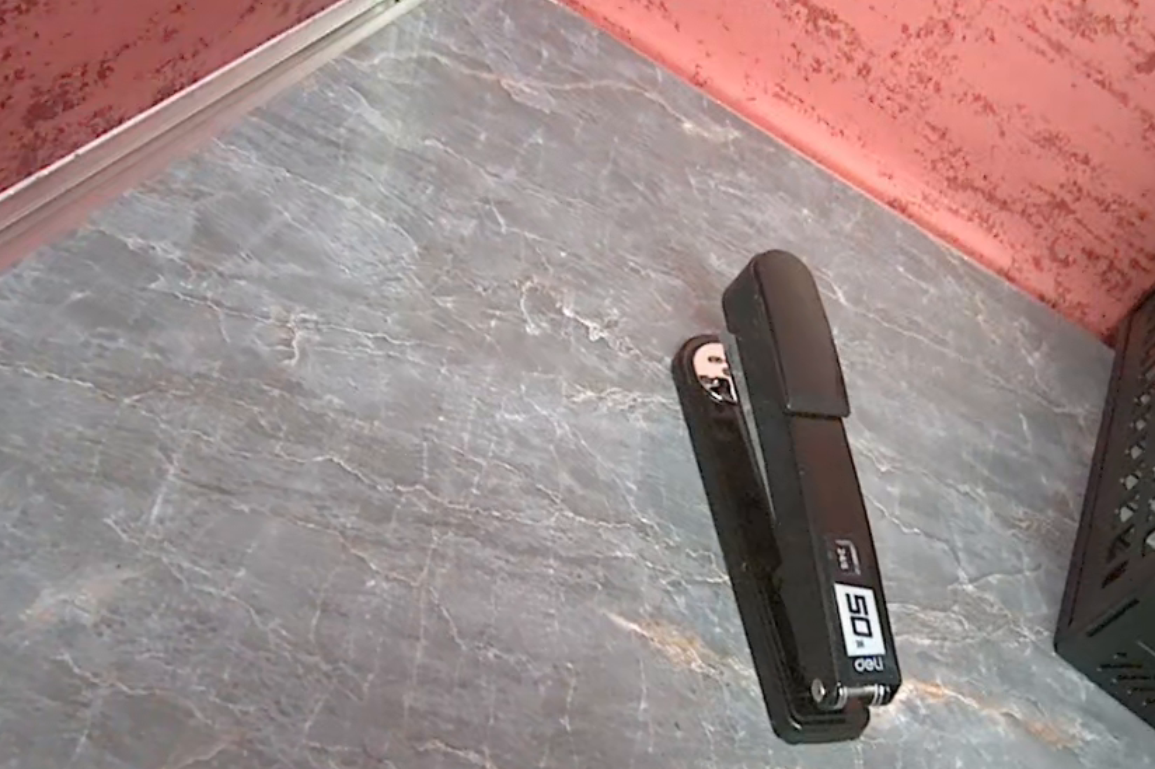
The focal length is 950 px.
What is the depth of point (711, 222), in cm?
43.8
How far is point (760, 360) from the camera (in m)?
0.316
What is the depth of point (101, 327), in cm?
28.4
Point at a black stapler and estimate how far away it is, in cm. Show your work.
Position in the image: (757, 380)
Edges: (732, 282), (856, 736)
Size in the image = √((856 − 732)² + (736 − 282)²) = 471 px
Physical size ≈ 14.5 cm
Depth = focal length × physical size ÷ size in the image = 950 × 14.5 ÷ 471 = 29.2 cm
